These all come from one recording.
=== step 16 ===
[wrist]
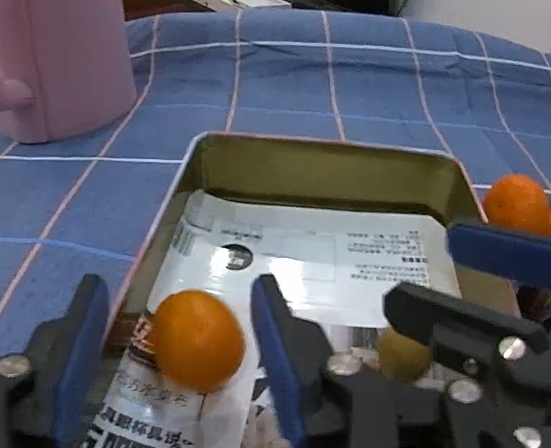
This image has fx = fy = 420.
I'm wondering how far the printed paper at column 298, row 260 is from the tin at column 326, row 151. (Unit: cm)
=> 6.1 centimetres
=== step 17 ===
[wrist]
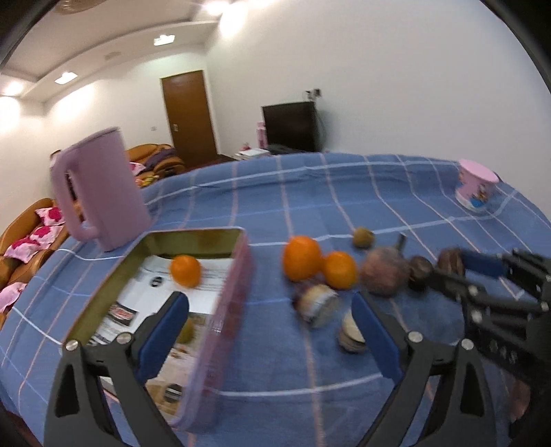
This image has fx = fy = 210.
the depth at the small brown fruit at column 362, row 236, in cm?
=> 23.6 centimetres
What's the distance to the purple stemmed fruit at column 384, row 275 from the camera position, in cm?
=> 16.2 centimetres
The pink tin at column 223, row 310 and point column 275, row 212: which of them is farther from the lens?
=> point column 275, row 212
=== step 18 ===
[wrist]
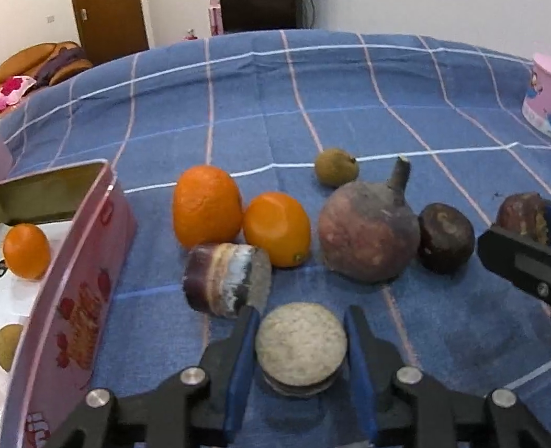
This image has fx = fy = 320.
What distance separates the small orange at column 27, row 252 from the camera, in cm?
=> 15.6 centimetres
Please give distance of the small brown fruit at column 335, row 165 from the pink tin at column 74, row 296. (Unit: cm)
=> 16.7 centimetres
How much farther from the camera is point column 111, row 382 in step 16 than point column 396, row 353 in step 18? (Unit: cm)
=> 6.2 centimetres
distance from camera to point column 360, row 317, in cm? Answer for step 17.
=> 9.4 centimetres
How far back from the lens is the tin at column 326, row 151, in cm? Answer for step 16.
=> 22.9 centimetres
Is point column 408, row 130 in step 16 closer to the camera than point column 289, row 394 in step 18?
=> nope
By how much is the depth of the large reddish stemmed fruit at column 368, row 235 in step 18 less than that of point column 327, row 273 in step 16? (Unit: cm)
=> 8.3 centimetres
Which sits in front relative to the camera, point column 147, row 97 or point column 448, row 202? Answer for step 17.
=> point column 448, row 202
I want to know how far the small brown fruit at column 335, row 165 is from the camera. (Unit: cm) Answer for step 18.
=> 20.0 centimetres
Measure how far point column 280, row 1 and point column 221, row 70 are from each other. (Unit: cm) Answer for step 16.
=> 192.2 centimetres
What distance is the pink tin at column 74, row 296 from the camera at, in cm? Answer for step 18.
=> 12.4 centimetres
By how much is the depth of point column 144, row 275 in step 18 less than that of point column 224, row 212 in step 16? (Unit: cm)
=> 7.2 centimetres
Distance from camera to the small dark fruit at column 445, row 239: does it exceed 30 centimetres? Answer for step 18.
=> nope
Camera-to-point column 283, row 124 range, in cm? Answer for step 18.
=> 28.0 centimetres
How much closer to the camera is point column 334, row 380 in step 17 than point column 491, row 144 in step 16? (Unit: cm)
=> 21.0 centimetres
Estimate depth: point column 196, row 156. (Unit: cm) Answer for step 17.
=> 396.2 centimetres
